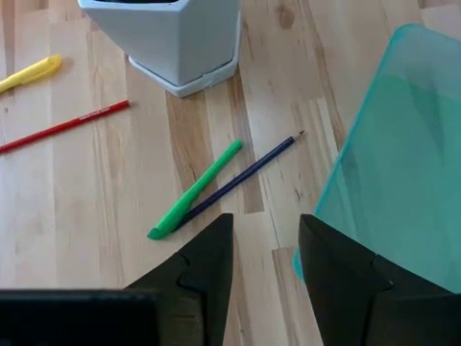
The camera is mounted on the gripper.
The yellow pen at pixel (7, 83) stays where it is. Does the dark pencil at pixel (251, 171) need to be moved left or right to reach it? Answer in JSON.
=> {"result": "left"}
To bring the dark pencil at pixel (251, 171) to the red pencil at pixel (57, 127), is the motion to the right or to the left in the image? Answer in JSON.
=> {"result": "left"}
To get to the green pen at pixel (195, 188), what vertical direction in the photo does the red pencil at pixel (57, 127) need to move in? Answer in JSON.
=> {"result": "down"}
What's the sideways direction that gets the gripper clear of the green pen at pixel (195, 188)? Answer in JSON.
=> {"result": "right"}
To get the yellow pen at pixel (7, 83) onto the dark pencil at pixel (251, 171), is the required image direction down or up? Answer in JSON.
=> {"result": "down"}
